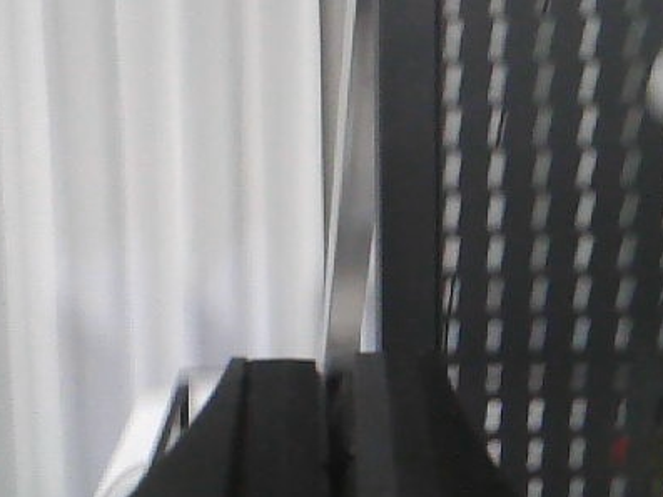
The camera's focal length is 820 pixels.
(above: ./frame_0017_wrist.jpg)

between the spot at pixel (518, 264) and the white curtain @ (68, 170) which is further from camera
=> the white curtain @ (68, 170)
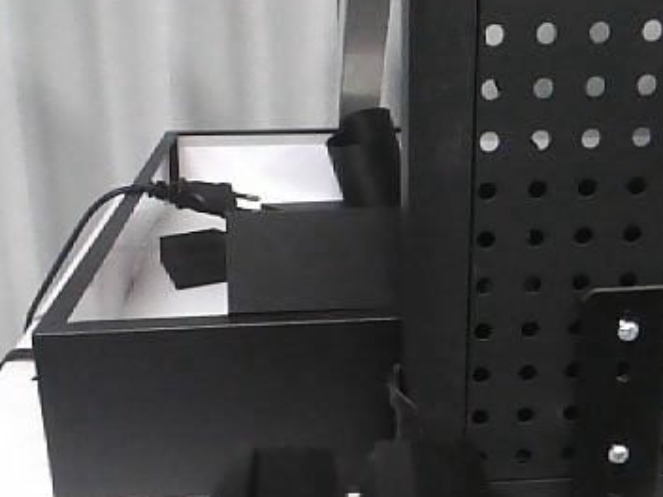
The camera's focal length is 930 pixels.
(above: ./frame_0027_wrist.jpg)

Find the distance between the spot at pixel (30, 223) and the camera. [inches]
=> approx. 40.2 inches
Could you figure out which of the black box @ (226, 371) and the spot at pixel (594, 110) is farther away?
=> the black box @ (226, 371)
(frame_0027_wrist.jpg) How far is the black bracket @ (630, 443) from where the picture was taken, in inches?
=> approx. 12.5 inches
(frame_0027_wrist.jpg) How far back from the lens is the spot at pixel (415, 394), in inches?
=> approx. 12.4 inches
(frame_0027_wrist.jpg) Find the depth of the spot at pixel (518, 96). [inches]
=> approx. 11.3 inches
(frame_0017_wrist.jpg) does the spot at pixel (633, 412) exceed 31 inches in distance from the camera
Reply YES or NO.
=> NO
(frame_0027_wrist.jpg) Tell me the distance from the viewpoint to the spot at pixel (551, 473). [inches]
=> approx. 12.8 inches
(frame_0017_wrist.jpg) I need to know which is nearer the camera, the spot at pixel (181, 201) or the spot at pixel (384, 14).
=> the spot at pixel (384, 14)
